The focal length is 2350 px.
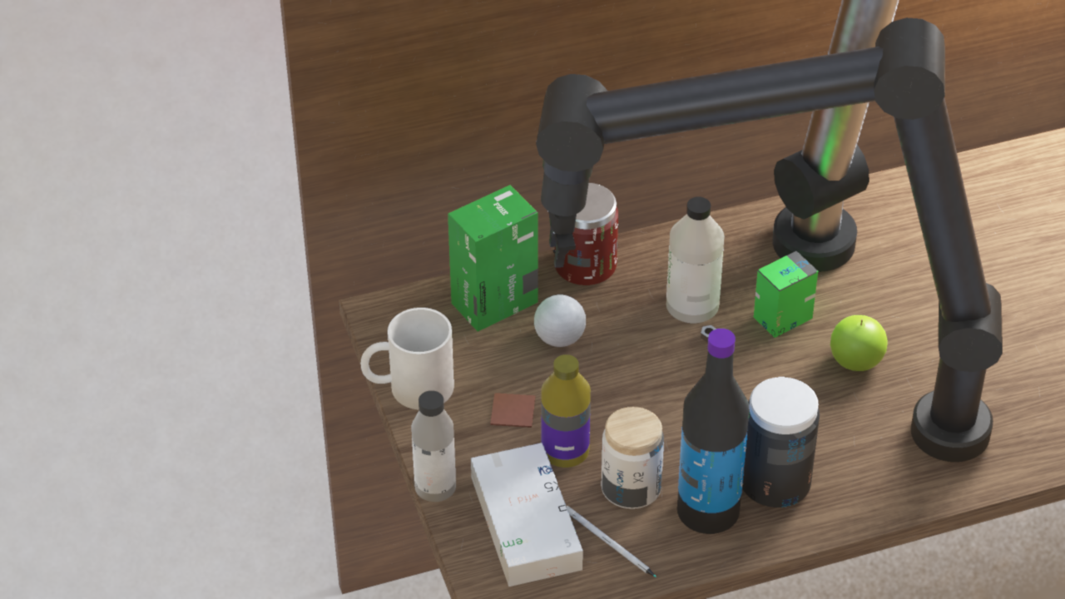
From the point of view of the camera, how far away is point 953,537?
382.6cm

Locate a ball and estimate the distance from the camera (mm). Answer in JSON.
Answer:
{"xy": [560, 320], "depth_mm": 2991}

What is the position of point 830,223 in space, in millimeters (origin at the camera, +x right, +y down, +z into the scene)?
(393, -100, 3101)

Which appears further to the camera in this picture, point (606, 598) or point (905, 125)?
point (606, 598)

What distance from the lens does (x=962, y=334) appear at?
2.747 m

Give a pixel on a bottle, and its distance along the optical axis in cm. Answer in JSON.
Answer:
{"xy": [713, 443], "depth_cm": 270.3}

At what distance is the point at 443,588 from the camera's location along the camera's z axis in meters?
3.756

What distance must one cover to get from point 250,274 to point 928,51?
6.571 ft

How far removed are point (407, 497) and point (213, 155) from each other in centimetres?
110.6

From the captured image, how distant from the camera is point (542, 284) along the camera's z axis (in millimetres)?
3117

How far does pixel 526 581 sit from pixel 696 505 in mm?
222

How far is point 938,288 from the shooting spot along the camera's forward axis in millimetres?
2732

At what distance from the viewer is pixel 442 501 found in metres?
2.858

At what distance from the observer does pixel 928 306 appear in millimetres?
3087

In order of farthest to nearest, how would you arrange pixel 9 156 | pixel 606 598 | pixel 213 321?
pixel 9 156
pixel 213 321
pixel 606 598

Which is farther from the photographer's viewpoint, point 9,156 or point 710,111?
point 9,156

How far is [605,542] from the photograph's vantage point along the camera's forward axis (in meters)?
2.810

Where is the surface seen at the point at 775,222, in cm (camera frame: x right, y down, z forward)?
(32.5, -10.3, 315.3)

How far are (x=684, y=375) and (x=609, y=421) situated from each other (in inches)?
9.23
